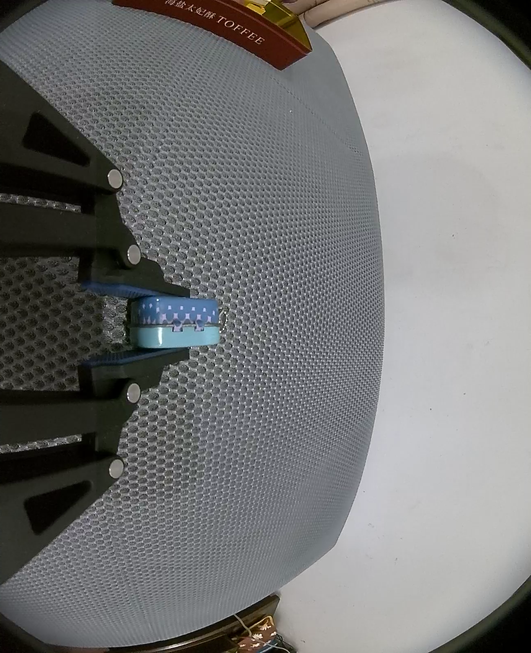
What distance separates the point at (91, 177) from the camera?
49 millimeters
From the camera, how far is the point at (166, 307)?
100 millimeters
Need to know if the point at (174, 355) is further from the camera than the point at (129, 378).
Yes
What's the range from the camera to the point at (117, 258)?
68 millimeters
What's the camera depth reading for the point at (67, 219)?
43 millimeters
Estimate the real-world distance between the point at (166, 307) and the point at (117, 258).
36 millimeters
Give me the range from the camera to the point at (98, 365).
64 millimeters
